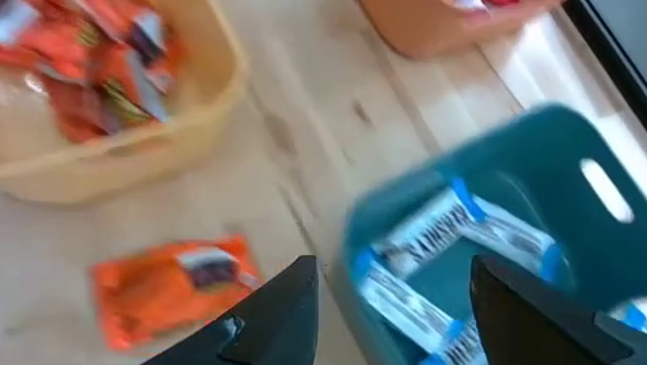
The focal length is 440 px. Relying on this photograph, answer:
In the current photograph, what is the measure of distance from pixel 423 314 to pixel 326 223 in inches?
3.41

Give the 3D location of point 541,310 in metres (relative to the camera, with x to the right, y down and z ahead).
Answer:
(0.038, 0.022, 0.072)

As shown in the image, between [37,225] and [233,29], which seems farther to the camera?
[233,29]

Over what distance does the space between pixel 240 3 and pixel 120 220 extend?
0.617 feet

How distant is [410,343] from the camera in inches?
10.67

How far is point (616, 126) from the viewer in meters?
0.398

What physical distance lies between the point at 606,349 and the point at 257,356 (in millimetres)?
50

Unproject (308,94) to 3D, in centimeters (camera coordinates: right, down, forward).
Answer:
(-1.0, -6.5, 33.4)

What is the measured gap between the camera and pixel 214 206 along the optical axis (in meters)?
0.286

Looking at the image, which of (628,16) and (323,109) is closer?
(323,109)

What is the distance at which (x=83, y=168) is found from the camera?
0.727 ft

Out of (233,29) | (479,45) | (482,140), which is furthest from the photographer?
(479,45)

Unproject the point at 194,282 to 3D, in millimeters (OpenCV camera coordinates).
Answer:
(-69, 55, 246)

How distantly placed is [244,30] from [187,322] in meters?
0.214

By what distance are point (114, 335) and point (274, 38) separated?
0.231m

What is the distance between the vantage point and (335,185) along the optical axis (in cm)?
31.0

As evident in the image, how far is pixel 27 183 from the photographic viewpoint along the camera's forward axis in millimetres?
217

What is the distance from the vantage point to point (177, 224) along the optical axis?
27.7cm

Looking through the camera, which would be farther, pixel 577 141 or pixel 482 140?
pixel 577 141

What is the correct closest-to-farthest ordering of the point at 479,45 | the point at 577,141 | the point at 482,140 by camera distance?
the point at 482,140
the point at 577,141
the point at 479,45

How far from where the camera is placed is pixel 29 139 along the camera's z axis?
0.902 ft

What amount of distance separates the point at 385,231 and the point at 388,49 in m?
0.162

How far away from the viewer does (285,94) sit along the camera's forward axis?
33.0cm
